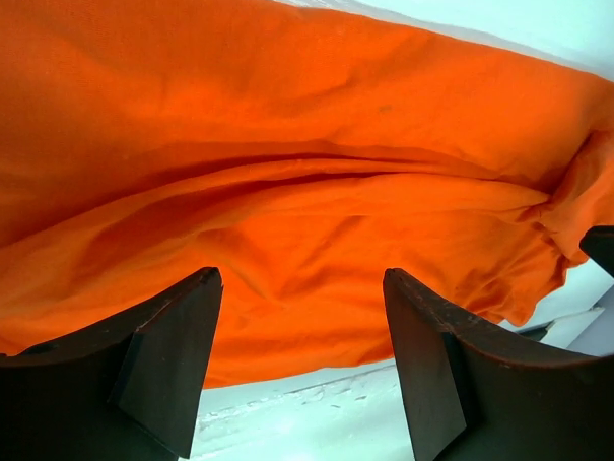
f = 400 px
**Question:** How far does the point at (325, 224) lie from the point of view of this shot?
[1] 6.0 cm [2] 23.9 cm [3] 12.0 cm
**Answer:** [2] 23.9 cm

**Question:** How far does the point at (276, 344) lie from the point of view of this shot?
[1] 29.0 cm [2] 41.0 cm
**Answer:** [1] 29.0 cm

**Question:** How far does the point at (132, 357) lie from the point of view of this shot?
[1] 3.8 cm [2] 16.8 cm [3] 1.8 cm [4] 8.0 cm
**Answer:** [4] 8.0 cm

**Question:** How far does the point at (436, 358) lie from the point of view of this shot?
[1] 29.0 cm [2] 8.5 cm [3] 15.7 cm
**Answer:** [2] 8.5 cm

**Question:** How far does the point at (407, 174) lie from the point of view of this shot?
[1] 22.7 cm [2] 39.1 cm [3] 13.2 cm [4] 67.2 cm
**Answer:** [1] 22.7 cm

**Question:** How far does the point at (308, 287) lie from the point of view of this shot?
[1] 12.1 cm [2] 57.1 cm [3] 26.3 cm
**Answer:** [3] 26.3 cm

